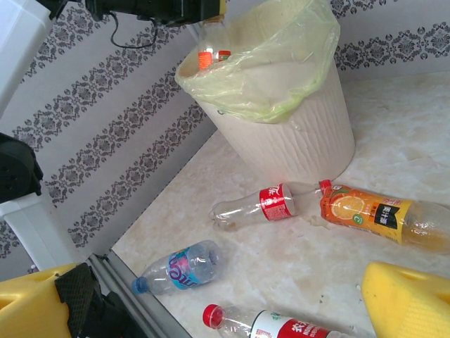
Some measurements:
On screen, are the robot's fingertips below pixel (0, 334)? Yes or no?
no
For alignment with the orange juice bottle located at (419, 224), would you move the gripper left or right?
right
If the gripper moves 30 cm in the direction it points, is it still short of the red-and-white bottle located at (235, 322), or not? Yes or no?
no
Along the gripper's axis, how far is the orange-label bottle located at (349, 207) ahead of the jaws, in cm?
27.4 cm
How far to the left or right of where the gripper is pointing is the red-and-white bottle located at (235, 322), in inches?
right: 0.6 in
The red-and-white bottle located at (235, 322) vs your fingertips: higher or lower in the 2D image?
lower
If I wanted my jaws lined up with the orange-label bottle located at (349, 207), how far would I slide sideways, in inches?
right: 7.2 in
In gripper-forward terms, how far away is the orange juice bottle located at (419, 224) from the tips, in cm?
20.7 cm
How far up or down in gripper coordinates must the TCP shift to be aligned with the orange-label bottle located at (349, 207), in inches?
down: 6.0 in
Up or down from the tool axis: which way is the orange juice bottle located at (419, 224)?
down
